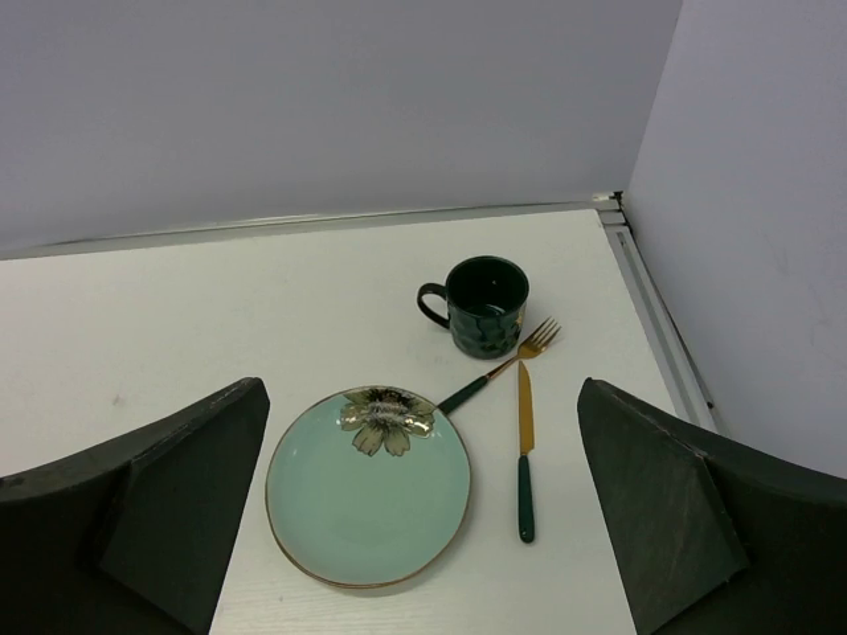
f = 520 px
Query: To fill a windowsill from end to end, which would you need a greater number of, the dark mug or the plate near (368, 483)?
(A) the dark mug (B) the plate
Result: A
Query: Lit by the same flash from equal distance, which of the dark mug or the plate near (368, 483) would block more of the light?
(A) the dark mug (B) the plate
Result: B
